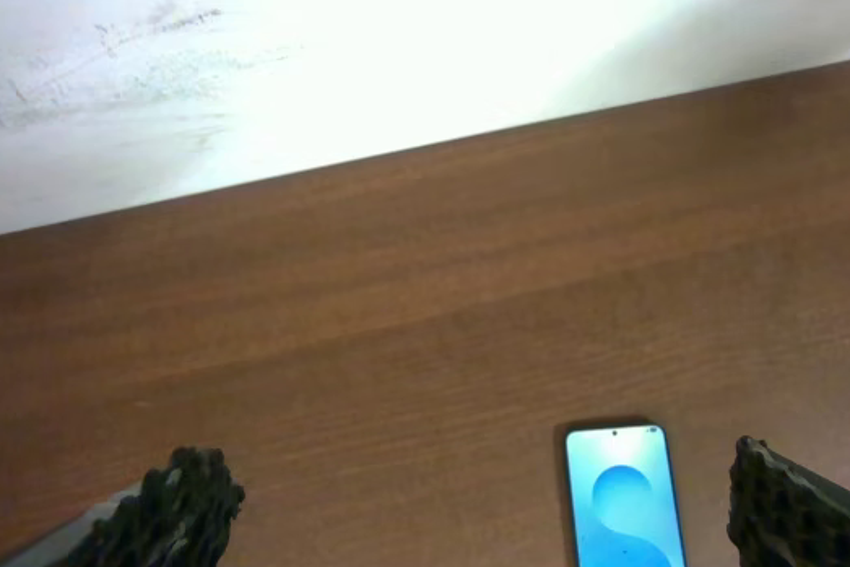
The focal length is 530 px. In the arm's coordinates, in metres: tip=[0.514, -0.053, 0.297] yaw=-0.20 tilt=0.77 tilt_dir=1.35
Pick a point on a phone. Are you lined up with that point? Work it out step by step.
Phone: at (620, 467)
Going straight down, the gripper lands at: (476, 467)
Gap right in the image: about 0.104 m
Gap up in the image: about 0.001 m
Image right, in the arm's axes = (cos(yaw), sin(yaw)) = (cos(-0.20), sin(-0.20)) = (0.980, -0.199)
Image up, in the arm's axes = (-sin(yaw), cos(yaw)) = (0.199, 0.980)
Move = gap right * image right + gap up * image up = 0.104 * (0.980, -0.199) + 0.001 * (0.199, 0.980) = (0.102, -0.020) m
New position = tip + move = (0.514, -0.053) + (0.102, -0.020) = (0.616, -0.073) m
Distance to move = sqrt(0.102^2 + (-0.020)^2) = 0.104 m
Lined up (within 0.02 m)? 0.104 >= 0.02, so no
